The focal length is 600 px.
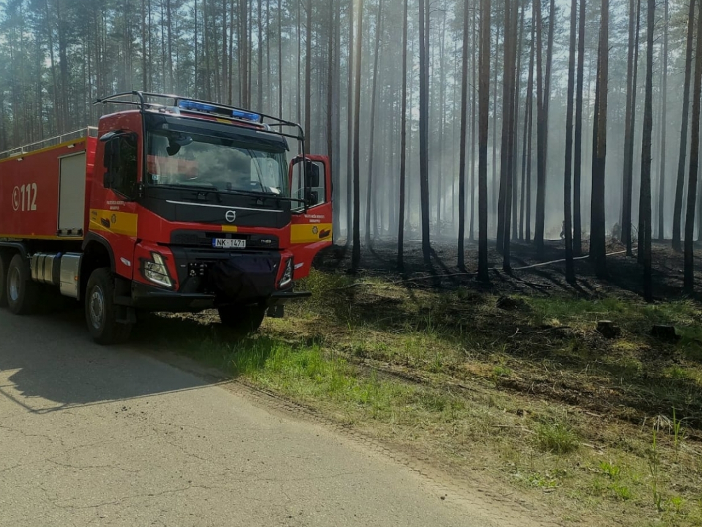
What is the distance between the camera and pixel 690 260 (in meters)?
15.3

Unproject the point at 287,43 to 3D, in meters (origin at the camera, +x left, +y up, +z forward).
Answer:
(3.43, 11.83, 32.03)

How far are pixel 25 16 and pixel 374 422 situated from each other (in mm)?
39199

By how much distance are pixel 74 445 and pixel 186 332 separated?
4664 millimetres

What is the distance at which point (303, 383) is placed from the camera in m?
6.40

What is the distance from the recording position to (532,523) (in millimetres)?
3533

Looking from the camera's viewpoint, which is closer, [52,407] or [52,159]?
[52,407]

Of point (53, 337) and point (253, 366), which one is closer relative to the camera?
point (253, 366)

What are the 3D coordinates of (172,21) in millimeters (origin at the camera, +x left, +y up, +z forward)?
(9629, 13046, 31994)

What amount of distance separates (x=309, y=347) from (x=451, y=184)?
162ft

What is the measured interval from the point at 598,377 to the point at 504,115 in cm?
1376

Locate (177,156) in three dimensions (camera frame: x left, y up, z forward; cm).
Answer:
(217, 133, 738)

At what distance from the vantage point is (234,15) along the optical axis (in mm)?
27376

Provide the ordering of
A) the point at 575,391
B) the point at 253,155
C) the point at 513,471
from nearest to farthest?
1. the point at 513,471
2. the point at 575,391
3. the point at 253,155

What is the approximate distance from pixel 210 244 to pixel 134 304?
123 centimetres

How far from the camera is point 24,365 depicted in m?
6.92

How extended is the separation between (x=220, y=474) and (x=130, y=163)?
4.61 metres

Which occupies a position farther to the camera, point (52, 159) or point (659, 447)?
point (52, 159)

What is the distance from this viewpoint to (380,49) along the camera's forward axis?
114 ft

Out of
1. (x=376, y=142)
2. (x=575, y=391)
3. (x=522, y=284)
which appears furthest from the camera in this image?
(x=376, y=142)

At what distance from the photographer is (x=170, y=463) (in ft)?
13.8

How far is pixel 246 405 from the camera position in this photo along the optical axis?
5.62 m

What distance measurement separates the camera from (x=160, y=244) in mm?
7165
